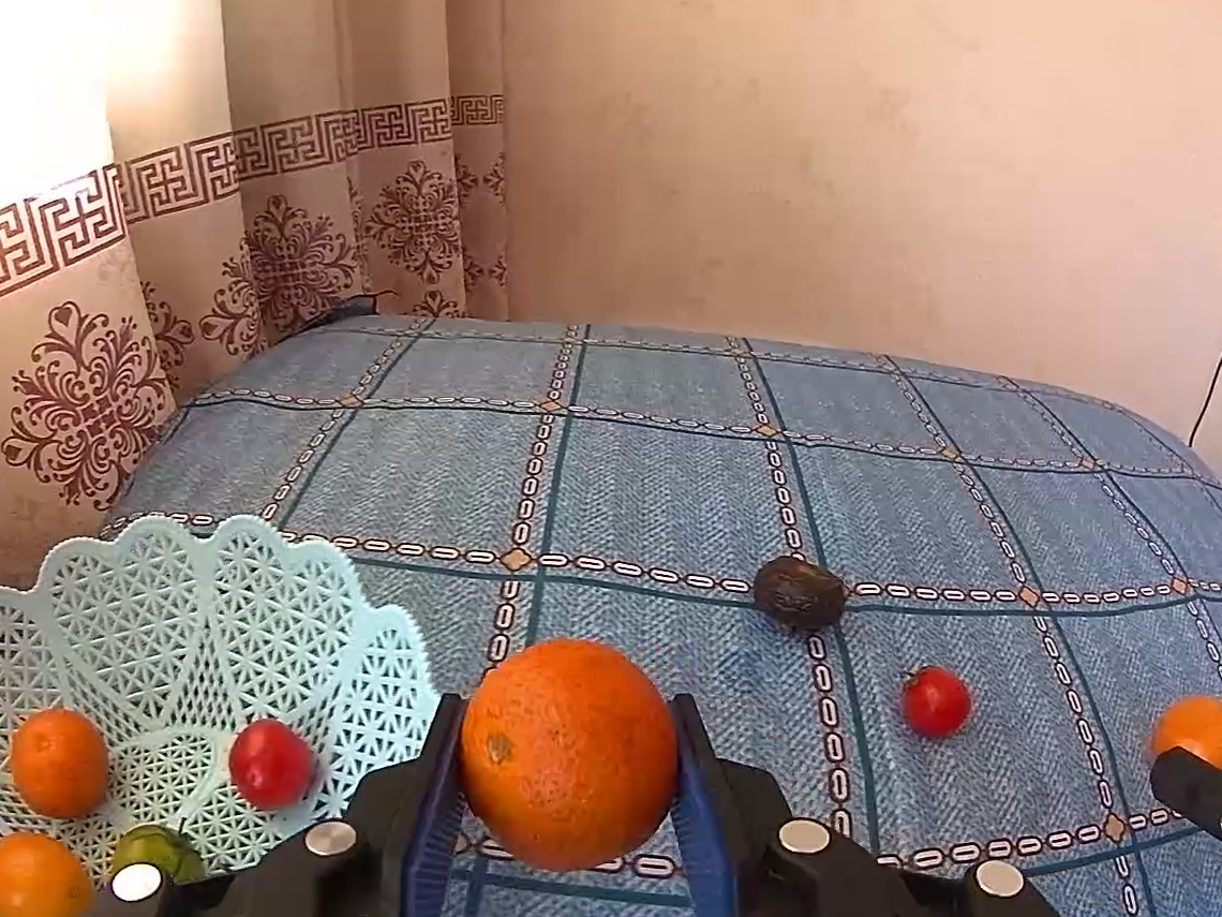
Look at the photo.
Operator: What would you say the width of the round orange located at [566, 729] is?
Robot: The round orange located at [566, 729] is roughly 0.036 metres across.
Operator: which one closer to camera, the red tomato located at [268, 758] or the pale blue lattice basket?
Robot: Of the red tomato located at [268, 758] and the pale blue lattice basket, the one in front from the camera's view is the red tomato.
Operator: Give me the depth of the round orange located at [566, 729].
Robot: The depth of the round orange located at [566, 729] is 0.103 metres.
